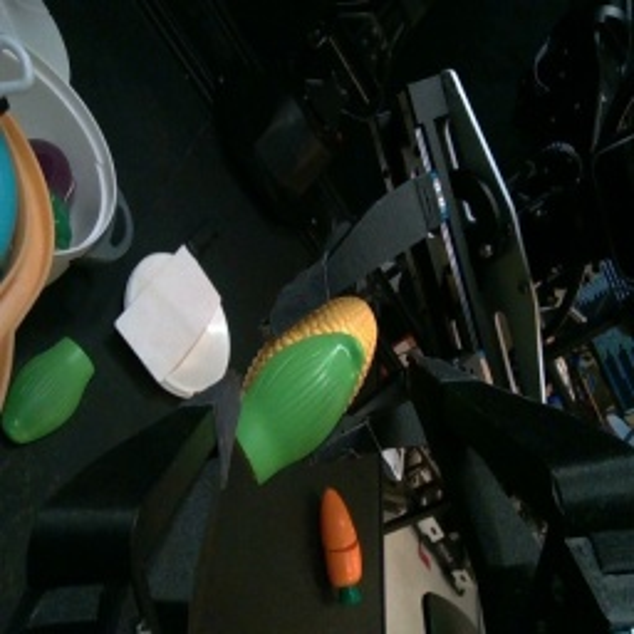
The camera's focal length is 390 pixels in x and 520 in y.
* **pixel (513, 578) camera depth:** 10.0 centimeters
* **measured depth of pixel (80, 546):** 6.9 centimeters
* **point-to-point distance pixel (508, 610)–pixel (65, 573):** 10.0 centimeters
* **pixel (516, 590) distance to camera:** 9.9 centimeters
